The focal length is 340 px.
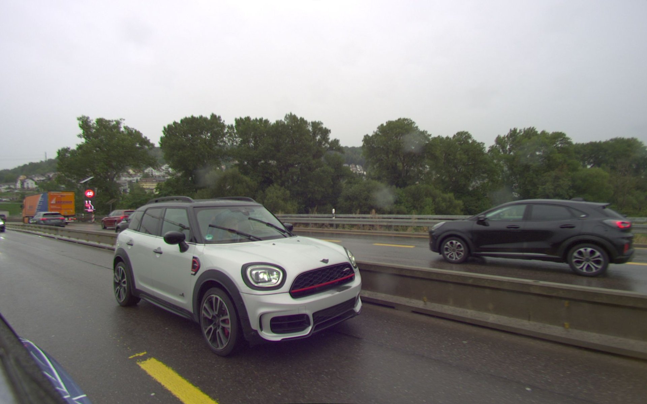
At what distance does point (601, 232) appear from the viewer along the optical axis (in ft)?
21.1

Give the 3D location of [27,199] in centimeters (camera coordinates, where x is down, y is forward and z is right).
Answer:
(-19, 4591, -3967)

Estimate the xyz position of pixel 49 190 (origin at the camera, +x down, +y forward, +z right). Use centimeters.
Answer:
(-120, 3790, -3038)

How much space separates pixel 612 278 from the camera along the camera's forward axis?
6268 mm

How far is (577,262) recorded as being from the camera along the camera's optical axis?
675cm

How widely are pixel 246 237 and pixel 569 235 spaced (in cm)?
642

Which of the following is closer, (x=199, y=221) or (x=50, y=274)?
(x=199, y=221)

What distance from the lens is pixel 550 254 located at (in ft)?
23.0

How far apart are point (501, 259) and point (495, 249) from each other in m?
0.24

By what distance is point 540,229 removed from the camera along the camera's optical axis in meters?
7.02

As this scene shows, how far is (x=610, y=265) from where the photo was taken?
254 inches

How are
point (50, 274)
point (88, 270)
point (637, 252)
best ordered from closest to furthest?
point (637, 252)
point (50, 274)
point (88, 270)

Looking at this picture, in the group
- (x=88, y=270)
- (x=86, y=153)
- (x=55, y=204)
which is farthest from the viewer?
(x=86, y=153)

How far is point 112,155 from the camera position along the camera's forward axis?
73553 mm

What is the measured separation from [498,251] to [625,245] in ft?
7.02

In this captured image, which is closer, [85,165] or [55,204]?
[55,204]

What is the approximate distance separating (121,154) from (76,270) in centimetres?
7687

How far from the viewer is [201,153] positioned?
79182 millimetres

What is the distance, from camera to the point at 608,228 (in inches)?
252

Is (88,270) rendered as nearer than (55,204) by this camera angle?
Yes

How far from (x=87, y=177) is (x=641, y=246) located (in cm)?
9403

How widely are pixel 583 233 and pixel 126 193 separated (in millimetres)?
88044

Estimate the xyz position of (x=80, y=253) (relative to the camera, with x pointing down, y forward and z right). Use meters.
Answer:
(1.79, 11.75, -8.32)
